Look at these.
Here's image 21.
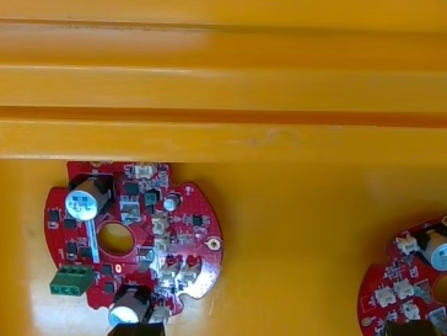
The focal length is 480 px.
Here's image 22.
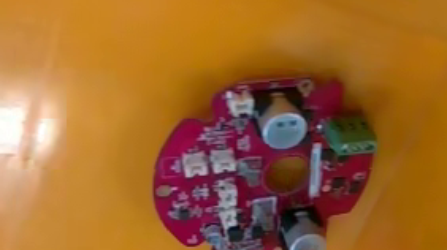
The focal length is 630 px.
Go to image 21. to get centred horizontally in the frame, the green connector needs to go right.
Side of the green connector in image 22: right.
